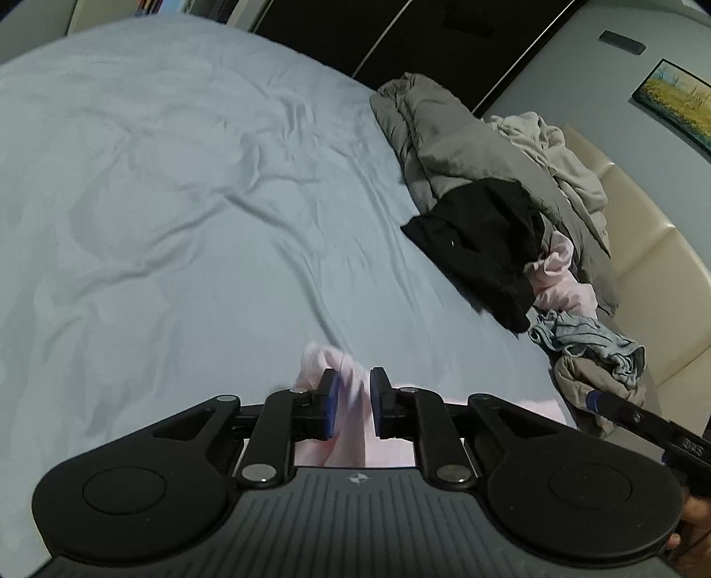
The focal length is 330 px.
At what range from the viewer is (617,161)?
111.2cm

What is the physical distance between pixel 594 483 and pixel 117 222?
316 mm

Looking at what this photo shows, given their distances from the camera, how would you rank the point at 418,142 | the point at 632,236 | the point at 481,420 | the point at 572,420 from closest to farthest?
the point at 481,420 < the point at 572,420 < the point at 418,142 < the point at 632,236

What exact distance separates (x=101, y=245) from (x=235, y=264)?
0.118 meters

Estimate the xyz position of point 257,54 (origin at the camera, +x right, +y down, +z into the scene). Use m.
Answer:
(-0.291, -0.706, 0.739)

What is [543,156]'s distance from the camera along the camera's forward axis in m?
0.818

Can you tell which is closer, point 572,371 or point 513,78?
point 572,371

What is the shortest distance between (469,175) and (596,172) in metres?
1.150

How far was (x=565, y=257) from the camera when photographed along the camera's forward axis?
23.00 inches

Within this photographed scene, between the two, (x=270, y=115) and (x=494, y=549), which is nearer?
(x=494, y=549)

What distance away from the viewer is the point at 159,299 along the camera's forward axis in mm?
206

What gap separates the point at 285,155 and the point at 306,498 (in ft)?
1.483

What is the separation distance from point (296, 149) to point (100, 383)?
426mm

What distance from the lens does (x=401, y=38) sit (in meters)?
1.652

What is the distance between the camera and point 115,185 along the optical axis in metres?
0.233

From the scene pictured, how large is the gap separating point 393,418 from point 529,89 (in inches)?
97.96

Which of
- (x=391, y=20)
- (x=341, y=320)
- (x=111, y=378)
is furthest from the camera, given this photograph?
(x=391, y=20)

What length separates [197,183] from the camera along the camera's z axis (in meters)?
0.296

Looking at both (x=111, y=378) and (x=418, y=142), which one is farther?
(x=418, y=142)

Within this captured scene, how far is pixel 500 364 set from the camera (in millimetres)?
422

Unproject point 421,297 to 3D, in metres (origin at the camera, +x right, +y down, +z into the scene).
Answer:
(0.081, 0.001, 0.404)

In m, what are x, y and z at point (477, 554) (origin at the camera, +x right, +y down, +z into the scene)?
(0.020, 0.042, 0.039)

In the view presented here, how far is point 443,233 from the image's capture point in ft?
1.632
